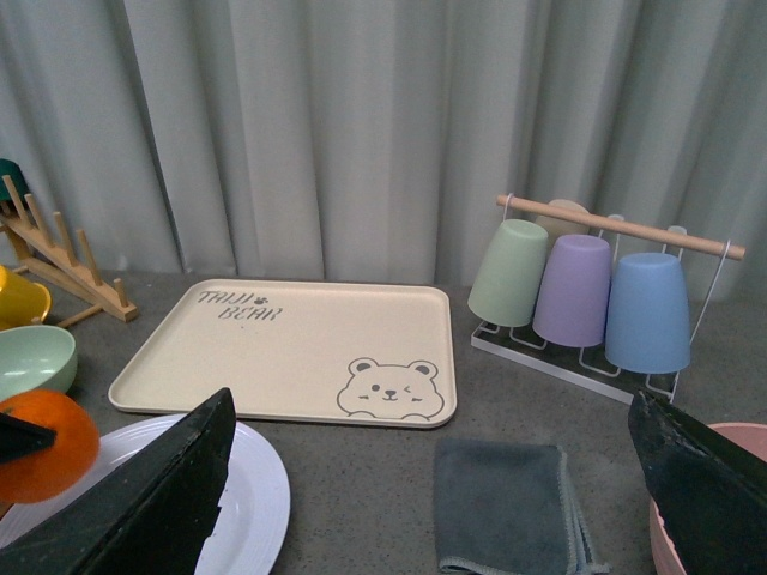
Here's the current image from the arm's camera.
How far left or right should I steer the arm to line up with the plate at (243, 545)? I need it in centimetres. Left by 11.5 centimetres
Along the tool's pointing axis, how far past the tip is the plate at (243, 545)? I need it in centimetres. About 14.0 centimetres
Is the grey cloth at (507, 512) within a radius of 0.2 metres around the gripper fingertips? No
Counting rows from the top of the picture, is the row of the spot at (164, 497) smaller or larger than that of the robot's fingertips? Larger
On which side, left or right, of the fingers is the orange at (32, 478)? Left
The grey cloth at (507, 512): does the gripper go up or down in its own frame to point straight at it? Down
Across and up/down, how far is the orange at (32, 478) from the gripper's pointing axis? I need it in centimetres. Left by 25.1 centimetres; down by 20.4 centimetres
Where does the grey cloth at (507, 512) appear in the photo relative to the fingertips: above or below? Below
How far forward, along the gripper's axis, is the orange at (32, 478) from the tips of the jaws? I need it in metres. About 0.142 metres
